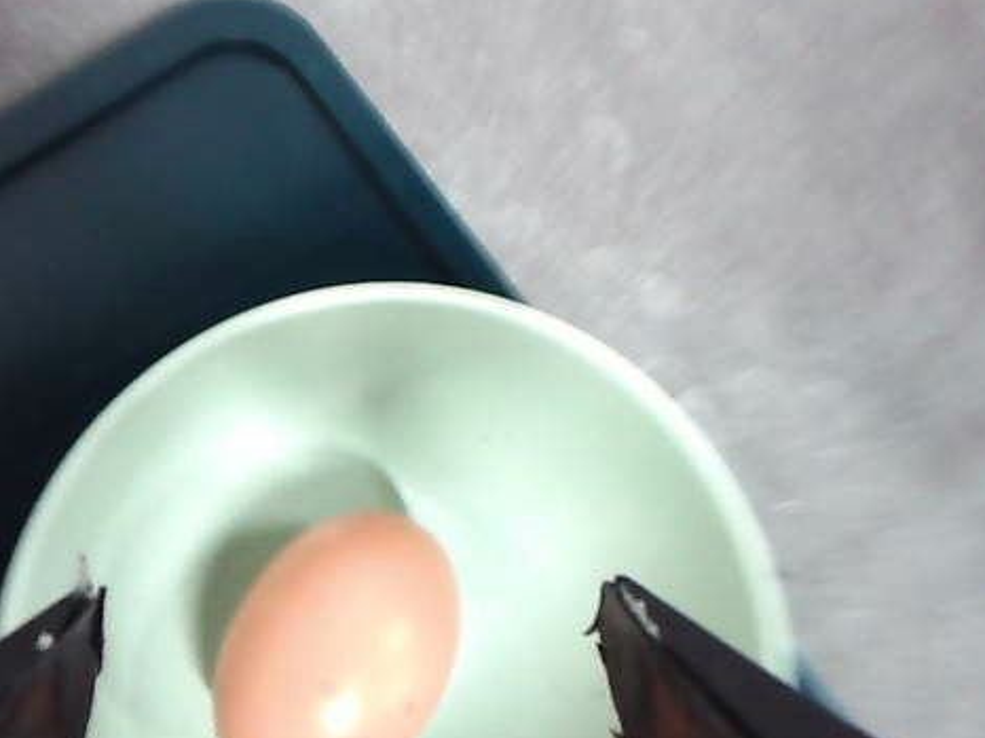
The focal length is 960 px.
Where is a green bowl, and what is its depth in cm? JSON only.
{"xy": [451, 407], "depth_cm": 20.6}
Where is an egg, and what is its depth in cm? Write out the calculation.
Pixel: (339, 650)
Endpoints: (240, 609), (437, 707)
Size in the image = sqrt((437 - 240)^2 + (707 - 609)^2) = 220 px
True size ≈ 4.6 cm
Distance from the camera = focal length * true size / size in the image = 960 * 4.6 / 220 = 20.1 cm
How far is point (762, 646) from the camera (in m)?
0.179
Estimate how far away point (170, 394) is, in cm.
17.3
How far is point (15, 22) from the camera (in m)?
0.239
